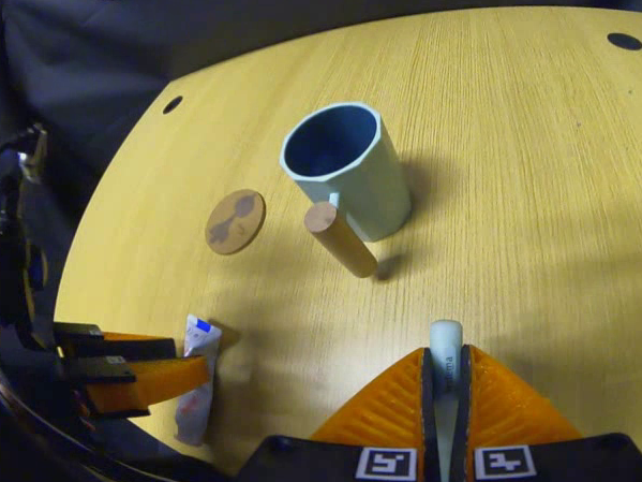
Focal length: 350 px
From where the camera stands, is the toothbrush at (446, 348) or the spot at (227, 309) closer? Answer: The toothbrush at (446, 348), by the look of it.
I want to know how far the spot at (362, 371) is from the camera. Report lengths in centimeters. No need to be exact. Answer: It's about 25 centimeters away.
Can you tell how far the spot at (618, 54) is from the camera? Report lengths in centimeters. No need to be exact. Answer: About 26 centimeters from the camera.
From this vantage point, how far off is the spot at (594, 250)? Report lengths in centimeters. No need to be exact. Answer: 20 centimeters or so.
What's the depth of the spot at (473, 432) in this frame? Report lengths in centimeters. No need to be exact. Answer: Somewhere near 8 centimeters.
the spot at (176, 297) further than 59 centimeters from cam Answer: No.
